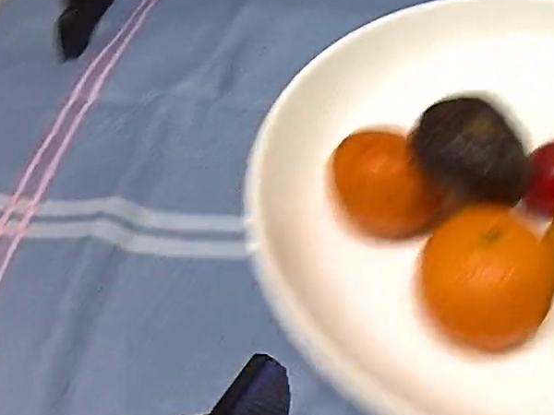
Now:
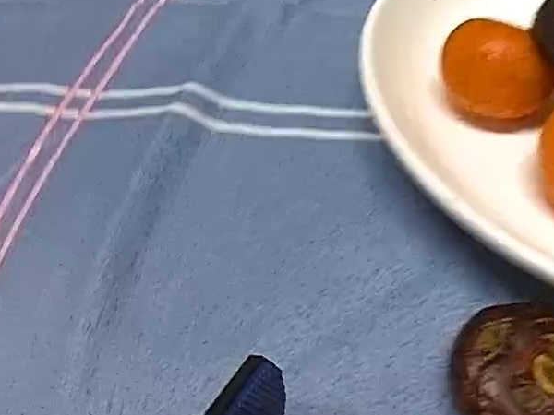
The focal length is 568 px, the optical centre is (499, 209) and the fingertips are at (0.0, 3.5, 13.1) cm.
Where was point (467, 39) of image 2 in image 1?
[351, 156]
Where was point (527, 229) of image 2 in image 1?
[398, 365]
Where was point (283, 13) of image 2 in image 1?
[199, 112]
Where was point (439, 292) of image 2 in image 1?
out of view
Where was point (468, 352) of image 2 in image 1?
out of view
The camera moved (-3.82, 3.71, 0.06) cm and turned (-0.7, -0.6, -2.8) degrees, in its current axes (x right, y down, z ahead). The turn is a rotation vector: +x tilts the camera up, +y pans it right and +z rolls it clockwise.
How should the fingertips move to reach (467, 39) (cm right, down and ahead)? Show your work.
Same point in image 1: (351, 156)
Lens distortion: small
Without the rotation = (351, 156) rotated by (0.7, 0.6, 2.8) degrees = (360, 142)
Disparity in x = 360 − 467 = -107 px
Pixels from centre = 360 − 499 = -139 px
Depth = (focal length × move right − pixels from centre × move ahead) / disparity = (568 × (-3.82) − (-139) × 0.06) / (-107) = (-2169.76 − (-8.34)) / (-107) = -2161.42 / (-107) = 20.2 cm
Right of the camera ≈ -1.2 cm
Down from the camera ≈ -6.3 cm
Offset = (right, down, depth) − fingertips = (-1.2, -6.3, 20.2) − (0.0, 3.5, 13.1) = (-1.2, -9.8, 7.1) cm
Is that point where the fingertips would close? no
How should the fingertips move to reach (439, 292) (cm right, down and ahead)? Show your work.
Same point in image 1: out of view, so can't triangulate
Depth by eye ≈ 17.1 cm
Right of the camera = (x − centre x) × depth / focal length = (439 − 499) × 17.1 / 568 = -1.8 cm
Down from the camera = (y − centre y) × depth / focal length = (292 − 209) × 17.1 / 568 = 2.5 cm
Offset = (right, down, depth) − fingertips = (-1.8, 2.5, 17.1) − (0.0, 3.5, 13.1) = (-1.8, -1.0, 4.0) cm
Is that point where the fingertips would close? no
